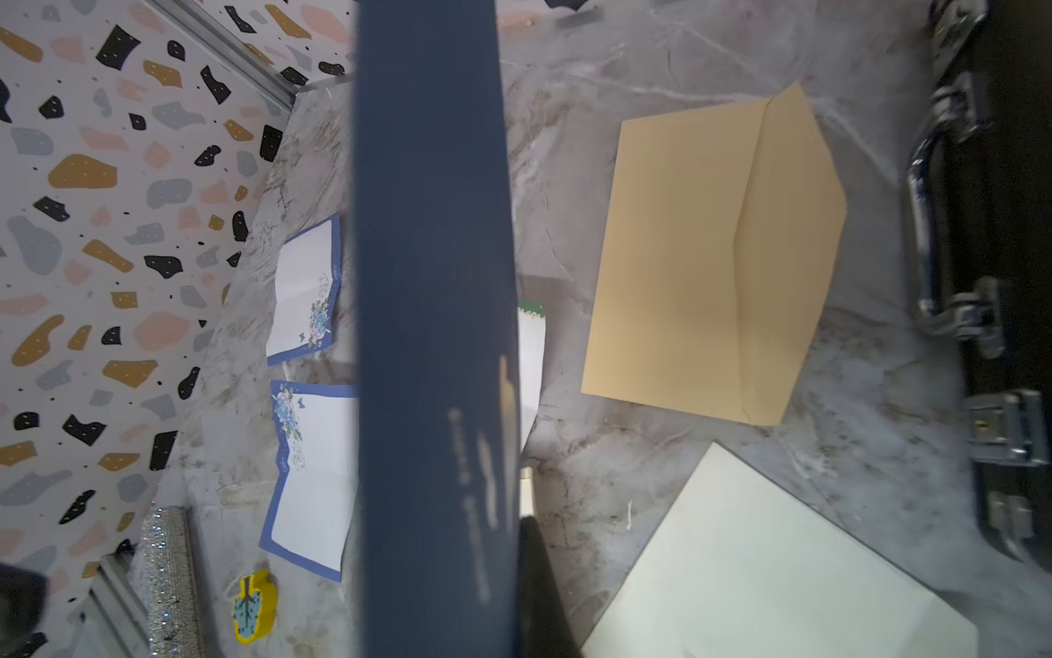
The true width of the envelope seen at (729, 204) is 14.7 centimetres.
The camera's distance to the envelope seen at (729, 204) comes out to 26.2 centimetres.
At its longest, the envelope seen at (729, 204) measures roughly 21.7 centimetres.
